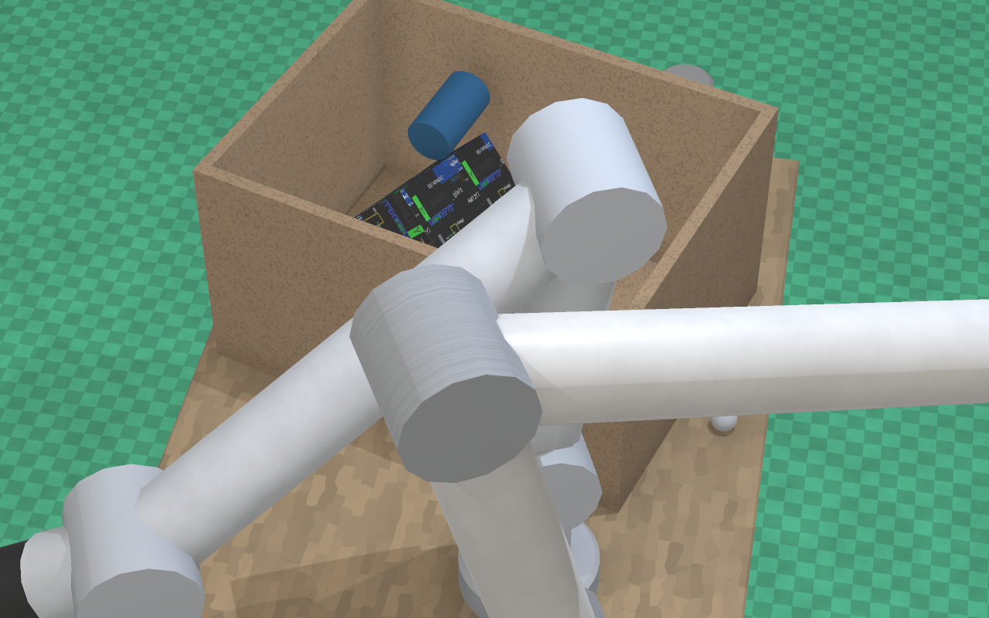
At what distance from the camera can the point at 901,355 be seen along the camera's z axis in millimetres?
1326

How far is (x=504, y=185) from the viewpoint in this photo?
1.929 metres

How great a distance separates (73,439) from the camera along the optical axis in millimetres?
2805

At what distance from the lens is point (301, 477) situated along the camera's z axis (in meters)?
1.451

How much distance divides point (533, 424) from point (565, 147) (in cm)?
25.3

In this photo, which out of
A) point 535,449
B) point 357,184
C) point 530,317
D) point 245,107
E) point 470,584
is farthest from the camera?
point 245,107

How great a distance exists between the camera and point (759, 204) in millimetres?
1871

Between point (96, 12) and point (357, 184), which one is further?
point (96, 12)

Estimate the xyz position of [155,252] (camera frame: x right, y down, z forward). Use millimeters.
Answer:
(-488, -82, 3058)

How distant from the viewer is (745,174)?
1790mm

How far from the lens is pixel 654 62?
336.7 centimetres

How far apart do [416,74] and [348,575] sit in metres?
0.504

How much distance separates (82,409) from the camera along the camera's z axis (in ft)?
9.327

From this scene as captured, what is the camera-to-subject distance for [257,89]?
332.0 centimetres

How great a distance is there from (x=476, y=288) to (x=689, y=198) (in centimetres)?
69.3

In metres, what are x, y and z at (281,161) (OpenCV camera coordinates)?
(-0.188, -0.130, 1.878)

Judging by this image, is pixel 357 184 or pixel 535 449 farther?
pixel 357 184

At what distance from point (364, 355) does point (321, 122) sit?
706 mm

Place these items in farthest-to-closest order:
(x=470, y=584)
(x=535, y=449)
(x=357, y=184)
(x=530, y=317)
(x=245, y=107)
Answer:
(x=245, y=107)
(x=357, y=184)
(x=470, y=584)
(x=535, y=449)
(x=530, y=317)

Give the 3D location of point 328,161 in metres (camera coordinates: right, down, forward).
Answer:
(-0.153, -0.136, 1.966)

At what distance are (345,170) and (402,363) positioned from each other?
0.815 metres

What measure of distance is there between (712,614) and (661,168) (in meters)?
0.425
